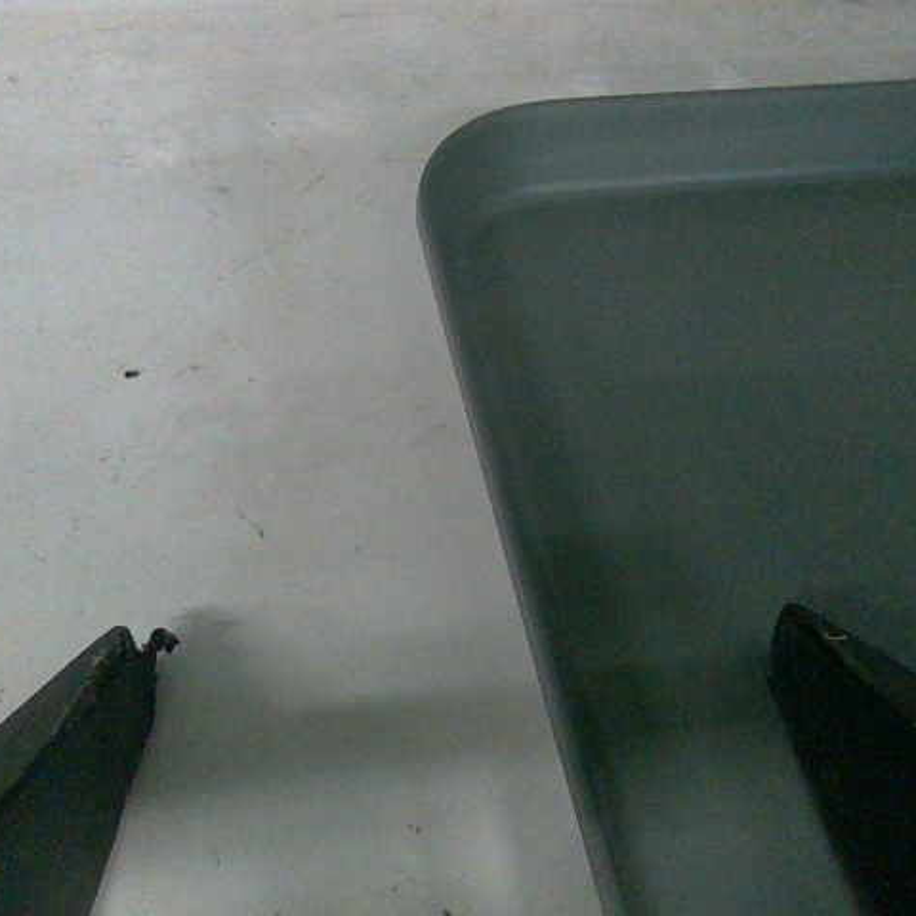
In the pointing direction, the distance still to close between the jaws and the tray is 2.7 inches.
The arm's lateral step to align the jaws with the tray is 2.1 inches to the right.
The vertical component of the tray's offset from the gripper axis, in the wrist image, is 1.0 inches up.
